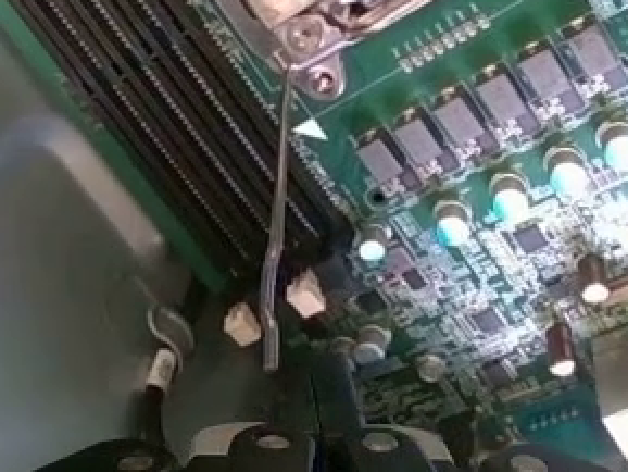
point (500, 105) vs point (240, 233) nearer camera:
point (500, 105)
point (235, 340) vs point (46, 281) nearer camera:
point (46, 281)
measured depth of point (268, 296):
211 mm
point (235, 340) ↔ the thin locking lever located at (270, 281) distance:
36 mm
viewer distance to the thin locking lever located at (270, 281):
210 mm
point (229, 327) distance from lens:
219 mm
point (177, 222) depth value:
226 mm
